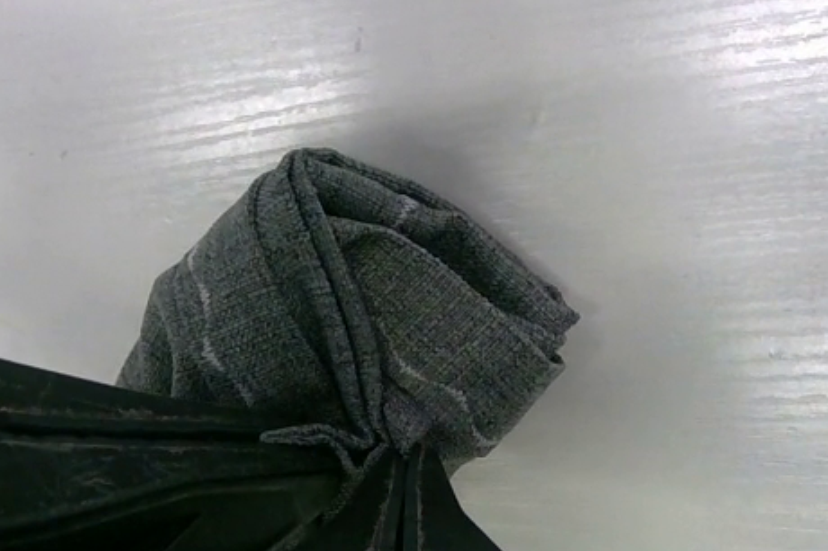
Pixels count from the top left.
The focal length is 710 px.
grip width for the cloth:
3.2 inches
